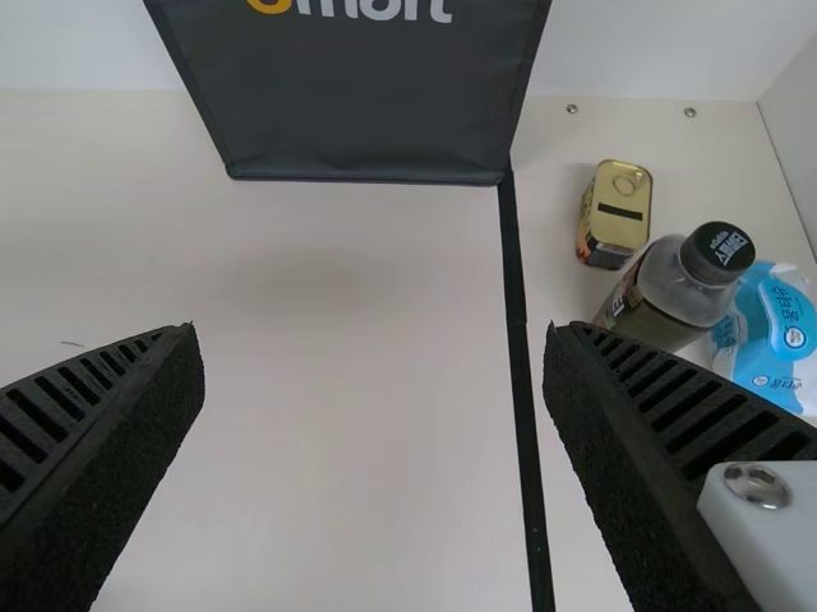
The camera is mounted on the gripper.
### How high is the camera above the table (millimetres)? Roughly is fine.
The camera is at 436 mm.

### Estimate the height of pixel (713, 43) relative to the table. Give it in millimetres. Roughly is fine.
Its height is 74 mm.

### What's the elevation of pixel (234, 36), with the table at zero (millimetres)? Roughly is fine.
Its height is 167 mm.

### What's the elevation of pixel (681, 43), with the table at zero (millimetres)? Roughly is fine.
It's 73 mm up.

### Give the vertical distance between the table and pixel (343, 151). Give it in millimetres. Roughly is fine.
It's 42 mm up.

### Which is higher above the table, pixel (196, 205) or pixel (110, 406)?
It's pixel (110, 406).

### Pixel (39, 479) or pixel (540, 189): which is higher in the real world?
Pixel (39, 479) is higher.

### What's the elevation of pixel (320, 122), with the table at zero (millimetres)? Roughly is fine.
Its height is 80 mm.

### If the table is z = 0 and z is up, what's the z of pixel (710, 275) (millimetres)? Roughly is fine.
Its height is 158 mm.

